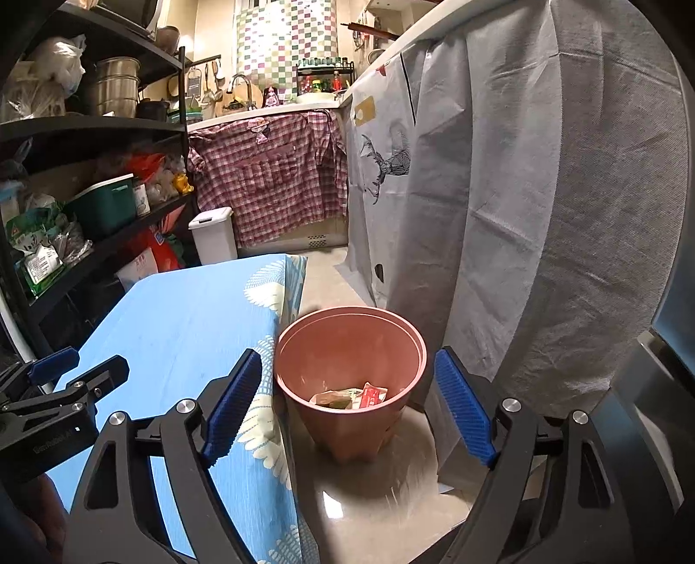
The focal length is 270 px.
At what distance from the camera does the pink bin at (x=352, y=342) appear?

0.539 metres

Give me the depth of the surface at (x=312, y=424).

0.365 metres

Along the viewing direction, how far away is the surface at (x=414, y=483)?

0.425 metres

Is it the surface at (x=262, y=169) or the surface at (x=249, y=485) that's closer to the camera?

the surface at (x=249, y=485)

Tell me how far into the scene the surface at (x=339, y=243) sits, measured from the camera.

1.539 metres

